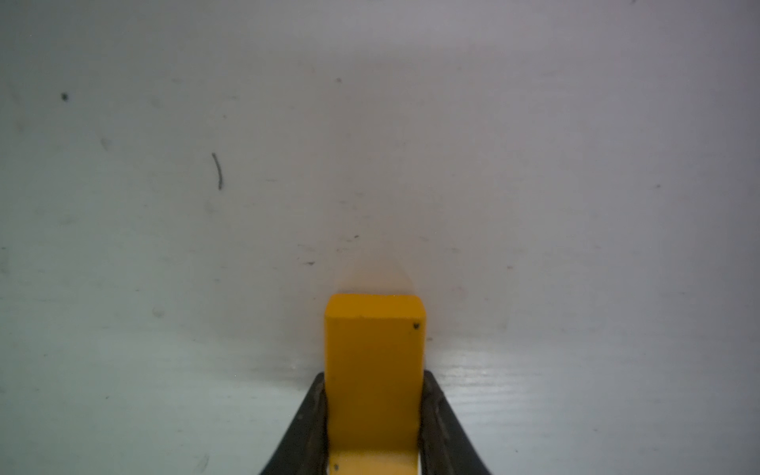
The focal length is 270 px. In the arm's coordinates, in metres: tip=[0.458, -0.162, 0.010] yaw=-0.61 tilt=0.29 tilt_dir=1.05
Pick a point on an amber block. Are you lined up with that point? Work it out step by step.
Amber block: at (374, 348)
Spot straight below the gripper: (376, 384)
Gap right in the image ≈ 0.000 m
Gap up in the image ≈ 0.023 m
Image right, in the arm's axes = (cos(yaw), sin(yaw)) = (cos(-0.61), sin(-0.61)) = (0.820, -0.573)
Image up, in the arm's axes = (-sin(yaw), cos(yaw)) = (0.573, 0.820)
Move = gap right × image right + gap up × image up = 0.000 × (0.820, -0.573) + 0.023 × (0.573, 0.820) = (0.013, 0.019) m
New position = tip + move = (0.458, -0.162) + (0.013, 0.019) = (0.471, -0.143) m
Length of the move = √(0.013² + 0.019²) = 0.023 m
Lined up (within 0.02 m)? 0.023 ≥ 0.02, so no
